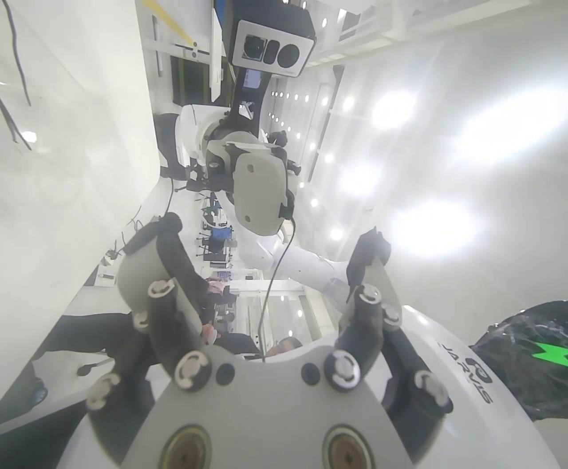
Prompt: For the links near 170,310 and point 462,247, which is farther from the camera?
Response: point 462,247

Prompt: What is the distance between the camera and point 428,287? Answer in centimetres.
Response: 386.5

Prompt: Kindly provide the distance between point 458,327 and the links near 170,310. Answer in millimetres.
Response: 5050

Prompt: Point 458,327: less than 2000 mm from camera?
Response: no

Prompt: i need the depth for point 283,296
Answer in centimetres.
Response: 599.1

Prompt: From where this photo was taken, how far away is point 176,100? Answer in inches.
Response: 111.1

